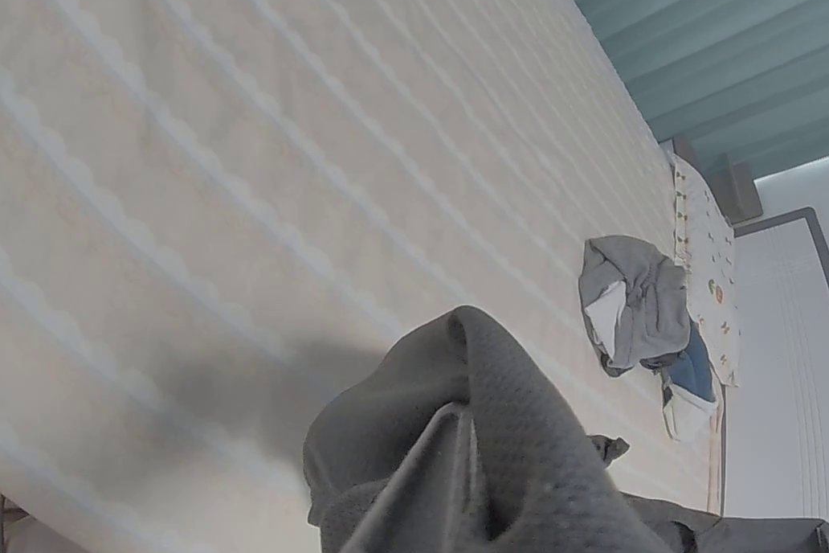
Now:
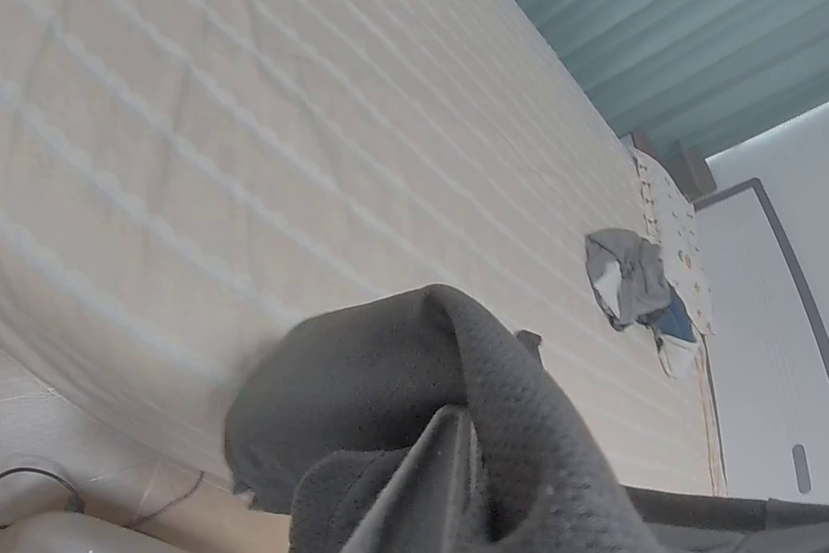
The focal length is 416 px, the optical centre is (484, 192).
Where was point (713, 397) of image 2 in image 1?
[723, 462]
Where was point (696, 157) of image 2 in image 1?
[744, 175]
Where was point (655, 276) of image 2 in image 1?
[673, 308]
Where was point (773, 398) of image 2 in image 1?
[795, 476]
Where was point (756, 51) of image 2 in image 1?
[824, 59]
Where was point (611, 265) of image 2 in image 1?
[615, 286]
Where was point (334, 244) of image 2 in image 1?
[98, 166]
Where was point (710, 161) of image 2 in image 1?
[759, 183]
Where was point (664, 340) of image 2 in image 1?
[674, 392]
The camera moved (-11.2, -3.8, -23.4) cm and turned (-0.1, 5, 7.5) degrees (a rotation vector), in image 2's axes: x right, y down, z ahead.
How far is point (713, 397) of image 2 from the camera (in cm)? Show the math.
Match in image 1: (723, 462)
Lens distortion: too large to triangulate
Depth ≈ 123.3 cm
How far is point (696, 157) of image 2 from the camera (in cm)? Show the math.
Match in image 1: (744, 175)
Lens distortion: too large to triangulate
Depth ≈ 203.7 cm
